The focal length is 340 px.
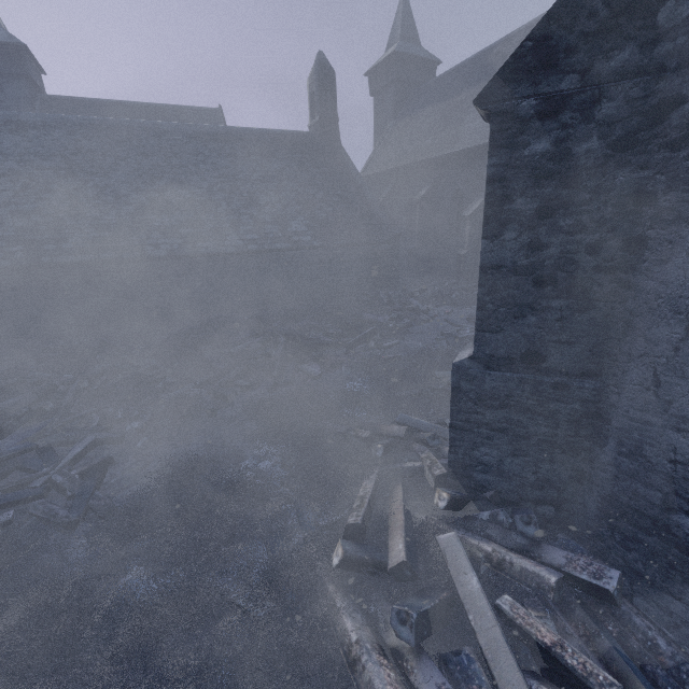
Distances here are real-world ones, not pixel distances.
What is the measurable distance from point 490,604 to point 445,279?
19.6m

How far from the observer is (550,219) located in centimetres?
307

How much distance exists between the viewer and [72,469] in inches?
225

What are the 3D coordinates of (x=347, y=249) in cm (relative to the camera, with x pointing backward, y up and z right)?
(-1728, 478, 14)

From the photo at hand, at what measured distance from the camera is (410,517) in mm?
4234

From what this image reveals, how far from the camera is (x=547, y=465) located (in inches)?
148

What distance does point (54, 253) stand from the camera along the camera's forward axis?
494 inches

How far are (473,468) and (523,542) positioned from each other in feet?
2.85

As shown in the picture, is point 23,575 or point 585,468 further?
point 23,575

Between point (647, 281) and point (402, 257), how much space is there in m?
22.7

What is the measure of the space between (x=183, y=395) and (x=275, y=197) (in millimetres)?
12525

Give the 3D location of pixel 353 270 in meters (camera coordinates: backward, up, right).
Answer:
(-17.77, 3.80, 0.47)

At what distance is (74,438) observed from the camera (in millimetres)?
6527

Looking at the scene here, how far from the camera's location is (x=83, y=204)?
45.8ft

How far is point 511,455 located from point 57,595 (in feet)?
16.6

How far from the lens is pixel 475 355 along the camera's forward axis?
3.75 meters

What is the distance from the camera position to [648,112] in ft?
8.52

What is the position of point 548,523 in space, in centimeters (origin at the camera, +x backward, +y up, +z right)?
(-400, -208, 237)

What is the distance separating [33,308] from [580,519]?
16.8 metres

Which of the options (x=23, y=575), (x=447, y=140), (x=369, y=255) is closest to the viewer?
(x=23, y=575)

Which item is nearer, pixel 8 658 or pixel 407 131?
pixel 8 658

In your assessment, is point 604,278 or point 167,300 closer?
point 604,278

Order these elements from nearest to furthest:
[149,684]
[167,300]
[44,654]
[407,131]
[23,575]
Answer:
[149,684] → [44,654] → [23,575] → [167,300] → [407,131]
